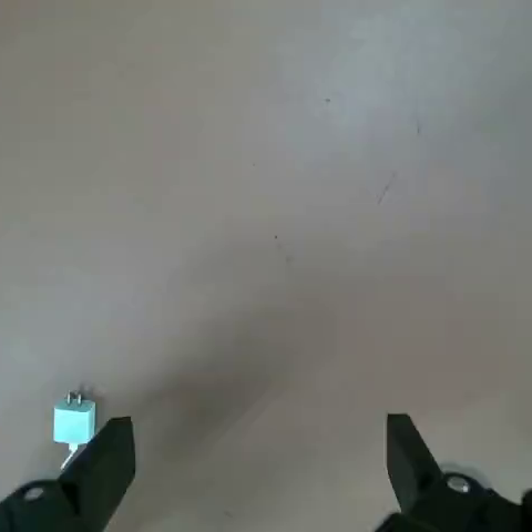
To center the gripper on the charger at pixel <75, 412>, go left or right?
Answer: left
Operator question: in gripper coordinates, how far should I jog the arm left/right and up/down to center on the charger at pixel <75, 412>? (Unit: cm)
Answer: left 23.7; down 15.1
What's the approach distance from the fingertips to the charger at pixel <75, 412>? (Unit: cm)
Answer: 32.1
